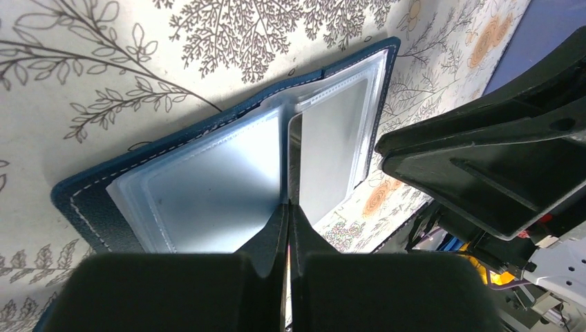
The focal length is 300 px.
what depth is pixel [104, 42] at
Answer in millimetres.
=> 73 millimetres
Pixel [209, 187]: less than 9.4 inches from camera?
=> yes
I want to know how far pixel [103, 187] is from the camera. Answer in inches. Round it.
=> 4 inches
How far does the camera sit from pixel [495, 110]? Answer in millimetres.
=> 161 millimetres
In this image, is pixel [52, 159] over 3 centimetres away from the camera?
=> yes
